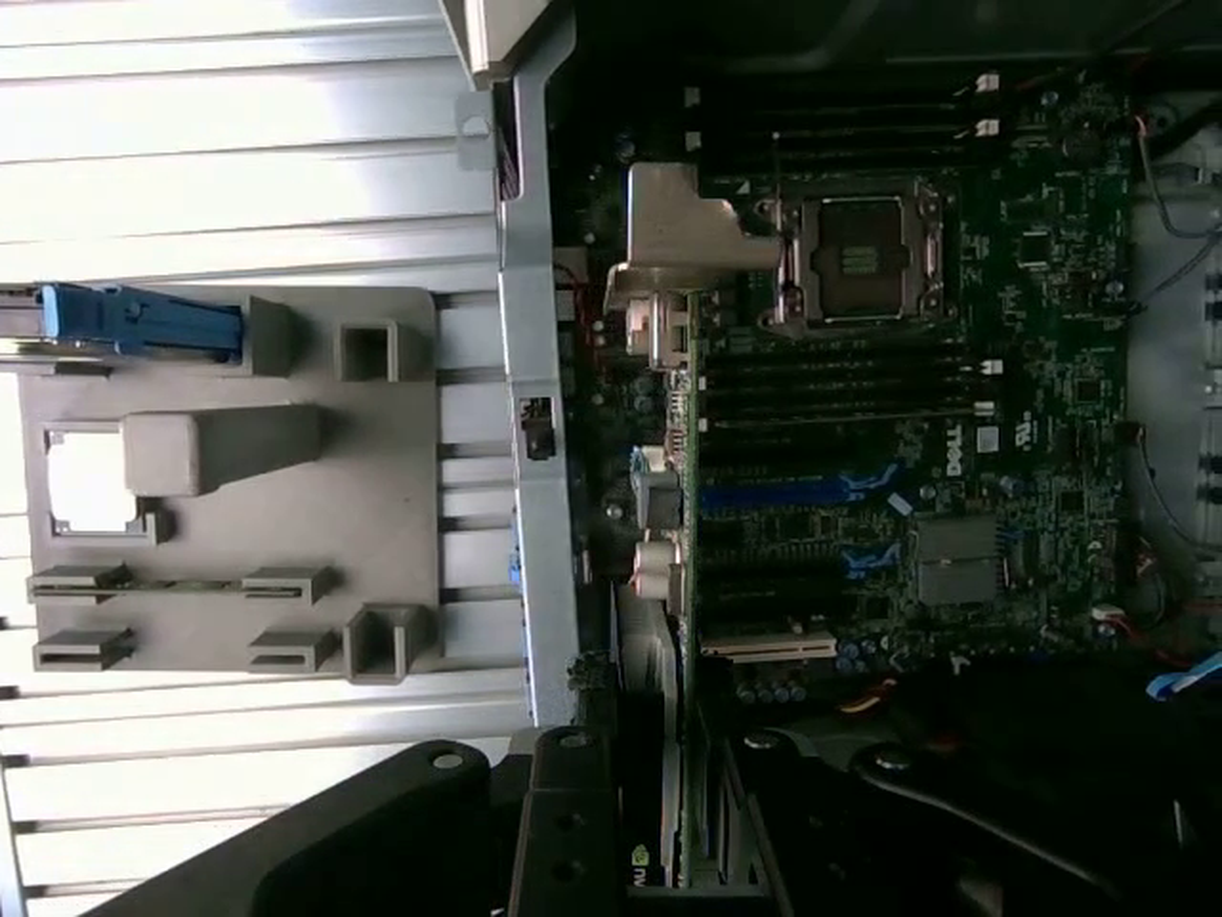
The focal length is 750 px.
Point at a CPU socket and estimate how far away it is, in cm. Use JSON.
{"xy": [871, 237], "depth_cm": 37.5}
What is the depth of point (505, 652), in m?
0.416
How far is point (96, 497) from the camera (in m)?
0.382
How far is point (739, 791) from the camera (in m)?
0.096
